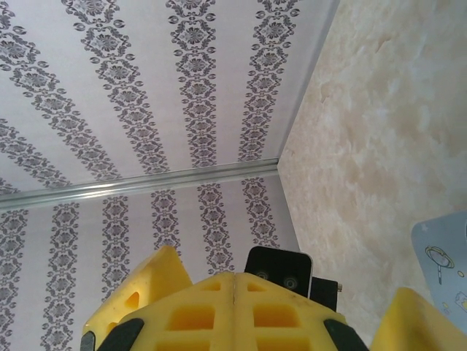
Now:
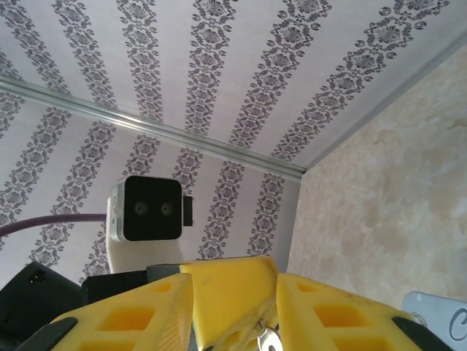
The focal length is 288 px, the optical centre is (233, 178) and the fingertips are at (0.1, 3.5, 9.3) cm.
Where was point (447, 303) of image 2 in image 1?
[455, 219]
